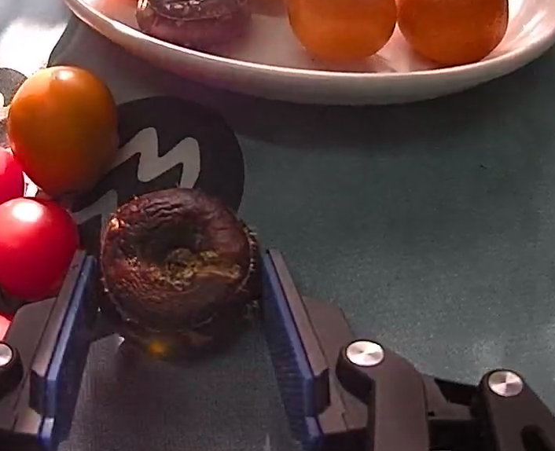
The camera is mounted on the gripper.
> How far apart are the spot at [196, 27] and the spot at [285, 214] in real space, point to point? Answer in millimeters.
72
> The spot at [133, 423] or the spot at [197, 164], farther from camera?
spot at [197, 164]
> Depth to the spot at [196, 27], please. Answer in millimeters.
155
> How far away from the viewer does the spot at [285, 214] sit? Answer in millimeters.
148
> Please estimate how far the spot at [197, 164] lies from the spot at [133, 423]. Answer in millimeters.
84
